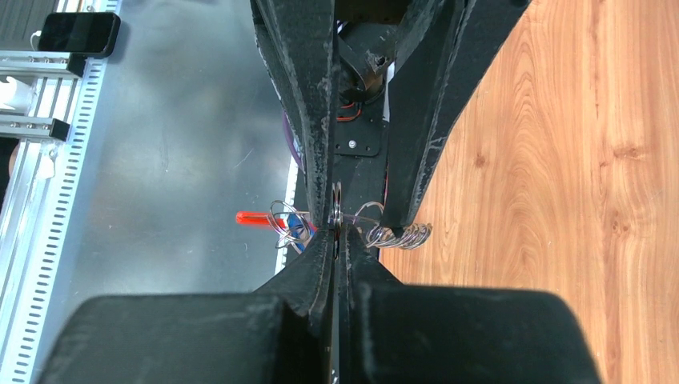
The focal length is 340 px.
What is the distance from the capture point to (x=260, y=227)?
0.470m

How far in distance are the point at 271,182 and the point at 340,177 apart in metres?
0.097

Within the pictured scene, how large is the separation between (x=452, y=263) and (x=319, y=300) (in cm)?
38.3

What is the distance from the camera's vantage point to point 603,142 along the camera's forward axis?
1.359 feet

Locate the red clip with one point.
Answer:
(255, 217)

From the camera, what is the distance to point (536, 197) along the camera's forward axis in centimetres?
41.6

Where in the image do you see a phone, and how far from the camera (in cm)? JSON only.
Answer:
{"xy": [75, 33], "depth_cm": 56.1}

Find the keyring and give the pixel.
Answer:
[336, 210]

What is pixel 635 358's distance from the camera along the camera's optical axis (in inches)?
14.61

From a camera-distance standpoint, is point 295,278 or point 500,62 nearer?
point 295,278

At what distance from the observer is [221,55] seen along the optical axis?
1.718ft

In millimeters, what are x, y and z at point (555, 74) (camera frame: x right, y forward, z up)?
(282, 438, 148)

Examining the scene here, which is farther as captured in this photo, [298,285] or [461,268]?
[461,268]

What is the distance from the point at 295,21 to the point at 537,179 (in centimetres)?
42.9

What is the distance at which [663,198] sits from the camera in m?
0.393

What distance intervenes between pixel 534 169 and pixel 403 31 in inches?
14.81

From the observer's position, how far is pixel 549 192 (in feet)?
1.361

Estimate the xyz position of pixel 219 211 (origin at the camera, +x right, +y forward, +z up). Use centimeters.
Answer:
(-16.2, 47.8, -3.0)

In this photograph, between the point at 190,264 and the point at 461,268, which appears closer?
the point at 461,268

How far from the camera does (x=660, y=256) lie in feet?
1.258
